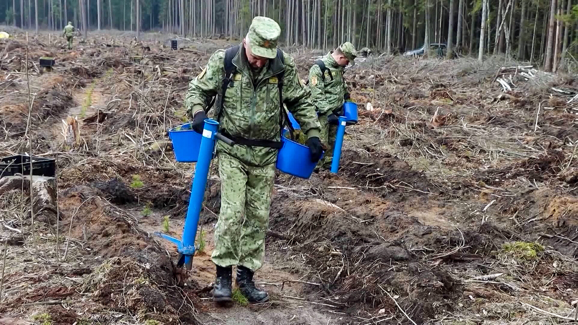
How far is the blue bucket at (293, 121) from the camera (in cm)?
673.6
